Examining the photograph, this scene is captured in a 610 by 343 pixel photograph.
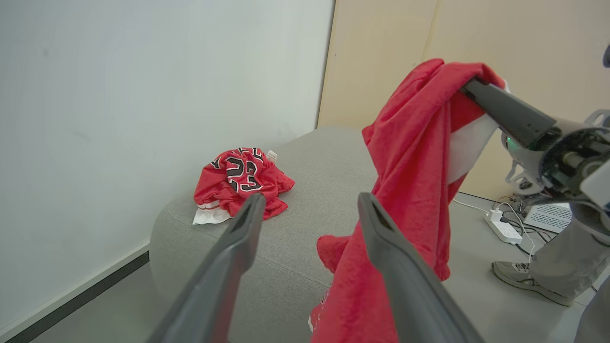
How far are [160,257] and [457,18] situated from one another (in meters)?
1.67

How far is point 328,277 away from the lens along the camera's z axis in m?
0.37

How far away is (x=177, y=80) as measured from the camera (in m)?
0.66

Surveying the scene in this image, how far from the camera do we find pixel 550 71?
1111 mm

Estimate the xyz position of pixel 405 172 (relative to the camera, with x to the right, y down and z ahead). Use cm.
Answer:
(7.8, -0.7, 18.1)

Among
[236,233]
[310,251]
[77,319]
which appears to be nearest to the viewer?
[236,233]

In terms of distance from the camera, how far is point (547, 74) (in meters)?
1.12

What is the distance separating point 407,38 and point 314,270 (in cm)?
147.6

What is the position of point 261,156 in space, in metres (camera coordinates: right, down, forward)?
(-0.089, -0.050, 0.468)

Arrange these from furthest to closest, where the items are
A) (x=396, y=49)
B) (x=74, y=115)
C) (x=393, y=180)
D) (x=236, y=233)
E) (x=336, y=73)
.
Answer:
1. (x=336, y=73)
2. (x=396, y=49)
3. (x=74, y=115)
4. (x=393, y=180)
5. (x=236, y=233)

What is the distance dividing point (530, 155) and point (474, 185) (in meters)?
1.60

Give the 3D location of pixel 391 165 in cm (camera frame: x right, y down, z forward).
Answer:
(7.1, -1.3, 19.0)

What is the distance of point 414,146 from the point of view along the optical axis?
0.585 feet

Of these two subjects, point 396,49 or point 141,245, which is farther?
point 396,49

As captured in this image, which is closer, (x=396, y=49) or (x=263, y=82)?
(x=263, y=82)

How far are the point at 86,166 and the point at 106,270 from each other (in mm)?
298

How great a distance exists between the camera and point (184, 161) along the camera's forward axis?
765 millimetres

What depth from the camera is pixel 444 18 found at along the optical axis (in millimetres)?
1212

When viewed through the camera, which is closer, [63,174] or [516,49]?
[63,174]

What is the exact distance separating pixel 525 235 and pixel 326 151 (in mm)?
1131

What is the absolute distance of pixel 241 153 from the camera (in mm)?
454

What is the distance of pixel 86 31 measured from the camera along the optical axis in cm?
43.8

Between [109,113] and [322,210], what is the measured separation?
1.783ft
